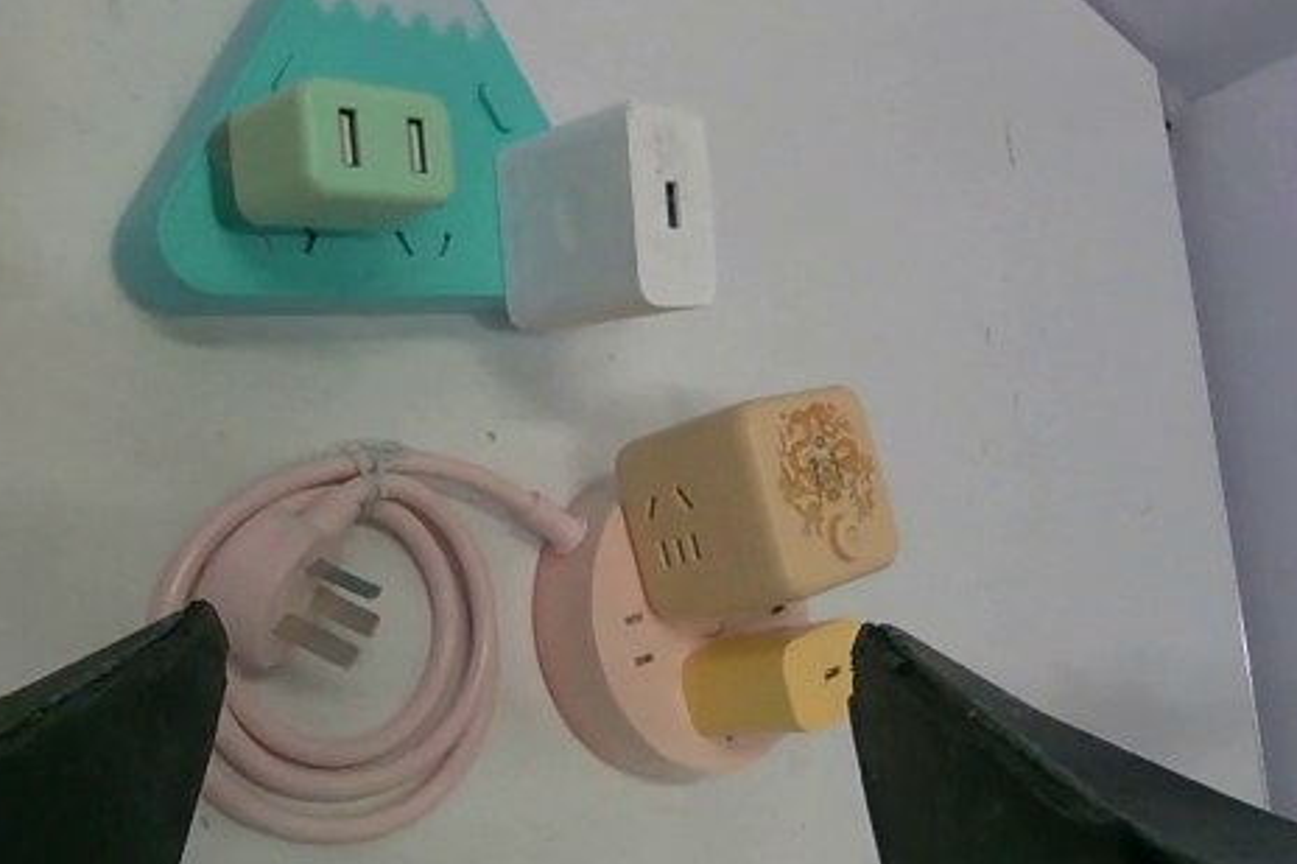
1. Tell me how wide the cream cube socket at 758,507 is. Use a full sentence.
The true width of the cream cube socket at 758,507 is 5.4 centimetres.
2. Tell me how wide the white plug at 610,191 is. Use a full sentence.
The true width of the white plug at 610,191 is 6.0 centimetres.
3. The cream cube socket at 758,507, length end to end? Use a full sentence.
Lengthwise, the cream cube socket at 758,507 comes in at around 7.7 centimetres.
